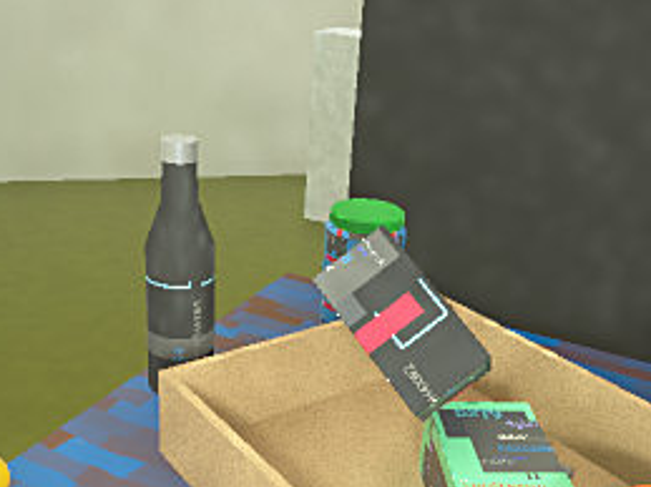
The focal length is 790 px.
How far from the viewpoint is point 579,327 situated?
106.6cm

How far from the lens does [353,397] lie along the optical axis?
2.383 feet

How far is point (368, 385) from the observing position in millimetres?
749

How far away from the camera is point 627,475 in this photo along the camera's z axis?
62.9 centimetres

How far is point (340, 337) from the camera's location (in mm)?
710

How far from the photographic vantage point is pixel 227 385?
647mm

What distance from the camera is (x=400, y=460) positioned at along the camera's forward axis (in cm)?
64.1

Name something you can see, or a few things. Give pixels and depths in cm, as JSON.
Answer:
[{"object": "bottle", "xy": [179, 264], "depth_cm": 66.6}, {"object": "box", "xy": [403, 322], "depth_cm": 55.7}]

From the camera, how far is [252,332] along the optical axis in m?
0.841
